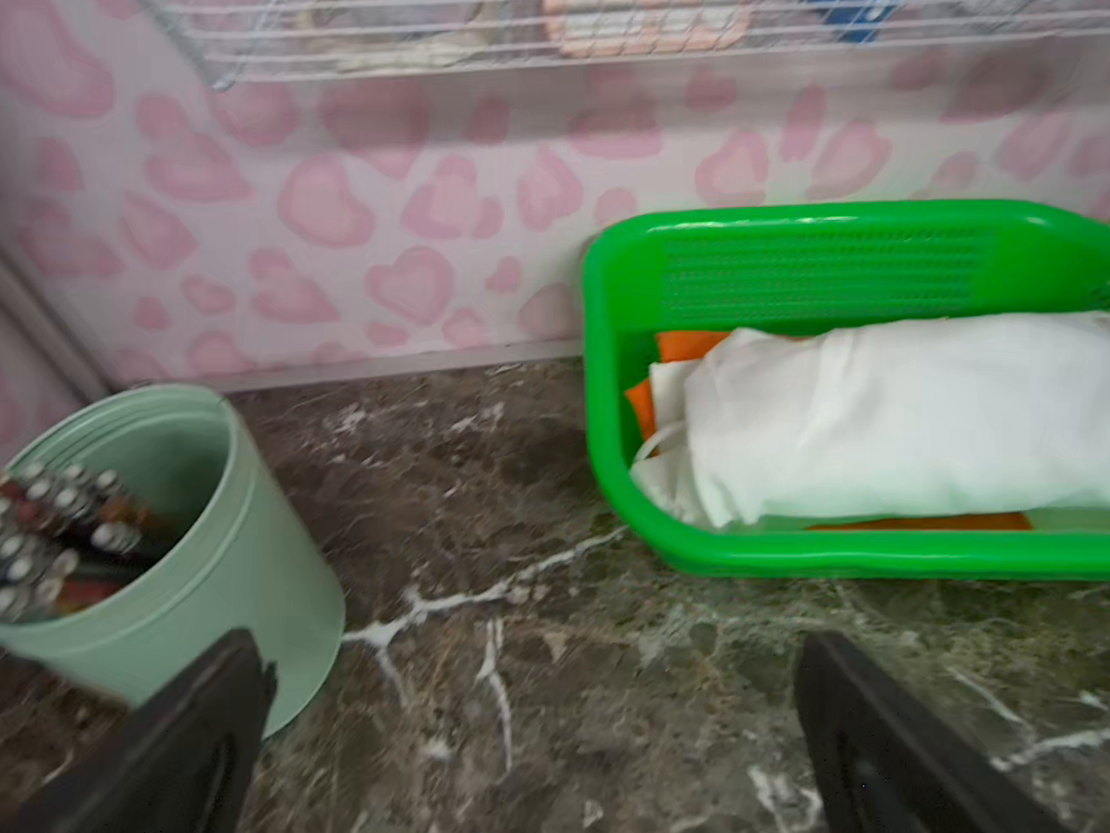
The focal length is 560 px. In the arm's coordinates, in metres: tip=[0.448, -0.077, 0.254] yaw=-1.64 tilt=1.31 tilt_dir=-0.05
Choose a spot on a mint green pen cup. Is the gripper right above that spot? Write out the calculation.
Mint green pen cup: pixel (243, 574)
Spot straight below the gripper: below the picture
Error right in the picture: about -0.136 m
Error up in the picture: about 0.080 m
Picture right, in the arm's axes = (cos(yaw), sin(yaw)) = (cos(-1.64), sin(-1.64)) = (-0.069, -0.998)
Picture up, in the arm's axes = (-sin(yaw), cos(yaw)) = (0.998, -0.069)
Move = error right * picture right + error up * picture up = -0.136 * (-0.069, -0.998) + 0.080 * (0.998, -0.069) = (0.089, 0.130) m
Target = tip + move = (0.448, -0.077) + (0.089, 0.130) = (0.537, 0.053) m
Length of the move = sqrt(0.089^2 + 0.130^2) = 0.158 m
Lined up (within 0.02 m)? 0.158 >= 0.02, so no
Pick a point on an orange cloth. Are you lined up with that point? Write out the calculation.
Orange cloth: pixel (675, 345)
Spot straight below the gripper: below the picture
Error right in the picture: about 0.095 m
Error up in the picture: about 0.295 m
Picture right, in the arm's axes = (cos(yaw), sin(yaw)) = (cos(-1.64), sin(-1.64)) = (-0.069, -0.998)
Picture up, in the arm's axes = (-sin(yaw), cos(yaw)) = (0.998, -0.069)
Move = error right * picture right + error up * picture up = 0.095 * (-0.069, -0.998) + 0.295 * (0.998, -0.069) = (0.288, -0.115) m
Target = tip + move = (0.448, -0.077) + (0.288, -0.115) = (0.736, -0.192) m
Length of the move = sqrt(0.288^2 + (-0.115)^2) = 0.310 m
Lined up (within 0.02 m)? 0.310 >= 0.02, so no
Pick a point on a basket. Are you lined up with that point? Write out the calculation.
Basket: pixel (802, 268)
Spot straight below the gripper: below the picture
Error right in the picture: about 0.194 m
Error up in the picture: about 0.321 m
Picture right, in the arm's axes = (cos(yaw), sin(yaw)) = (cos(-1.64), sin(-1.64)) = (-0.069, -0.998)
Picture up, in the arm's axes = (-sin(yaw), cos(yaw)) = (0.998, -0.069)
Move = error right * picture right + error up * picture up = 0.194 * (-0.069, -0.998) + 0.321 * (0.998, -0.069) = (0.307, -0.216) m
Target = tip + move = (0.448, -0.077) + (0.307, -0.216) = (0.755, -0.293) m
Length of the move = sqrt(0.307^2 + (-0.216)^2) = 0.375 m
Lined up (within 0.02 m)? 0.375 >= 0.02, so no
